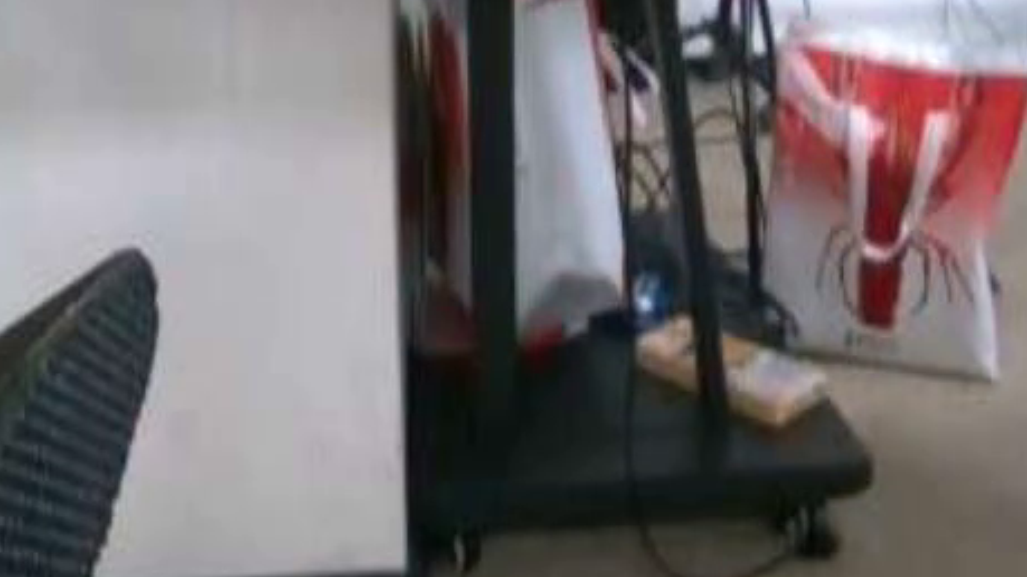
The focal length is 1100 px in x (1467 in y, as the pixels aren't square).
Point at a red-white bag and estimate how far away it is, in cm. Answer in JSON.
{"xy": [900, 133], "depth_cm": 129.1}
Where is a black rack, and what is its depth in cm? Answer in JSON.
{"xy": [520, 439], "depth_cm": 101.5}
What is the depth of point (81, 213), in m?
0.815
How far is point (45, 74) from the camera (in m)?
0.793
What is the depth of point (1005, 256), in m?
1.730
